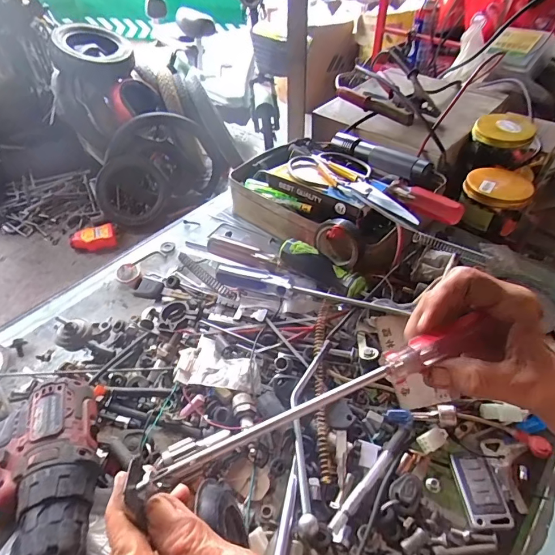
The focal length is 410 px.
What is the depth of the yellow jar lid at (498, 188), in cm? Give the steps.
Endpoints: (464, 180), (533, 197)
Real span ~ 9.6 cm
Span in the image = sqrt((533 - 464)**2 + (197 - 180)**2) = 71 px
Distance = focal length * real span / span in the image = 410 * 9.6 / 71 = 55.4 cm
